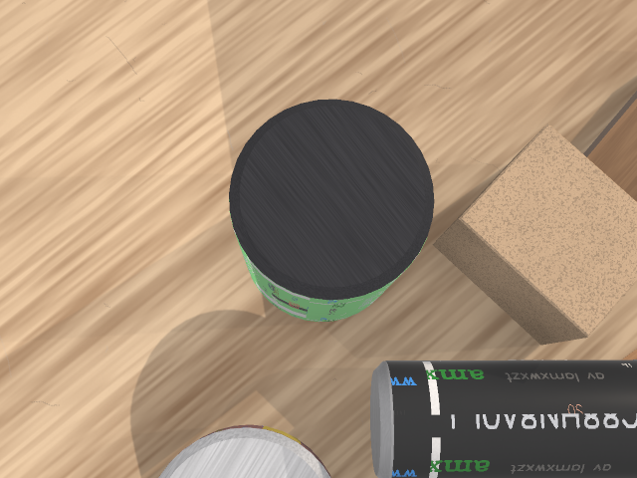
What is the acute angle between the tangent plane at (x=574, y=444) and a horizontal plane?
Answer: ~18 degrees
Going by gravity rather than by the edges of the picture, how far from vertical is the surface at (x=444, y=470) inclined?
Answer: ~44 degrees
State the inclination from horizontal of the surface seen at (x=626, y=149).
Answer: ~0 degrees
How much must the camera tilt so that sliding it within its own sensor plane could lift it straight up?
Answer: ~80 degrees
